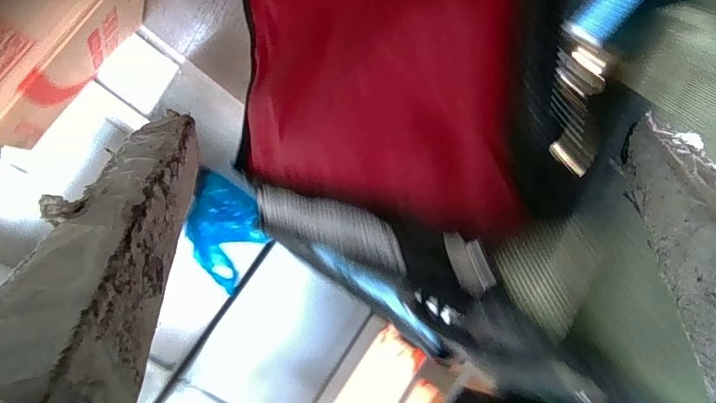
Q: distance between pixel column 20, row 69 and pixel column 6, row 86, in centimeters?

1.8 cm.

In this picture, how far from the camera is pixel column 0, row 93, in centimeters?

48.7 cm.

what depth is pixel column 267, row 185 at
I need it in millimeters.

366 mm.

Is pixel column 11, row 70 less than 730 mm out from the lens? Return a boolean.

True

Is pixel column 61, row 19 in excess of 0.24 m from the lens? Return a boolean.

True

